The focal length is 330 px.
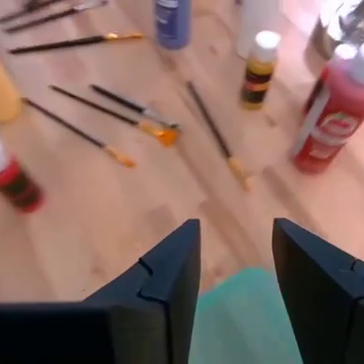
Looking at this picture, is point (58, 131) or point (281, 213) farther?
point (58, 131)

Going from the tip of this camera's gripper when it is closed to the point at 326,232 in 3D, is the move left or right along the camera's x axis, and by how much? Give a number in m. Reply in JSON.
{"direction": "right", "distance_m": 0.137}

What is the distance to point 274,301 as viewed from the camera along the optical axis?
1.039 ft

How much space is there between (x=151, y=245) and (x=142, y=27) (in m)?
0.329

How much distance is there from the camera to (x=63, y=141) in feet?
1.318

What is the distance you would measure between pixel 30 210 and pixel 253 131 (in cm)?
26.8

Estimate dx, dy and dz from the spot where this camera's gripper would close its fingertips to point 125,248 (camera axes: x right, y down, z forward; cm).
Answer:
(-7.8, 5.0, 23.6)

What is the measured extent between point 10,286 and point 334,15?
1.725ft

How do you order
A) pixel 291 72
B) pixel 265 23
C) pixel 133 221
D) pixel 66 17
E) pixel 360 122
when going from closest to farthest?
pixel 360 122, pixel 133 221, pixel 265 23, pixel 291 72, pixel 66 17

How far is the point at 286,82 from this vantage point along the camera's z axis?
17.51 inches

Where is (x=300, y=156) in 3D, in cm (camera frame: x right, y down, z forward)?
(13.4, -2.9, 36.3)

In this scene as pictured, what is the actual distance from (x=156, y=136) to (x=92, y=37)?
0.641ft

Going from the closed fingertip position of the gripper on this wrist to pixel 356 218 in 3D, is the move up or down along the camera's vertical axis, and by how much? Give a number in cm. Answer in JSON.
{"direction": "down", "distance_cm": 2.3}

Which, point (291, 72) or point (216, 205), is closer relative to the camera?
point (216, 205)

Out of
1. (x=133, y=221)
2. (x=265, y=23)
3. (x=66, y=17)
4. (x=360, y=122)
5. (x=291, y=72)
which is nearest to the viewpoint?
(x=360, y=122)

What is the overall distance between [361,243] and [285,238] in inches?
12.10

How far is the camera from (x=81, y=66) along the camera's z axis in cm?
45.6

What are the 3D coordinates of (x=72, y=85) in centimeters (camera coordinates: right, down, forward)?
(-14.1, -12.5, 44.0)

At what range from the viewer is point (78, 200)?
367 millimetres

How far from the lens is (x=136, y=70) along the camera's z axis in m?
0.453

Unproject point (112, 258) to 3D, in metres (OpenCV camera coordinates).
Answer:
(-0.068, 0.077, 0.339)

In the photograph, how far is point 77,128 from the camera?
1.343 feet

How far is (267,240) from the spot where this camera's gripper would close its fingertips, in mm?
252

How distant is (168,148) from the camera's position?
1.302ft

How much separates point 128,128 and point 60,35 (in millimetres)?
195

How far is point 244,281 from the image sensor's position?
32.6 centimetres

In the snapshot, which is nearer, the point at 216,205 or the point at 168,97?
the point at 216,205
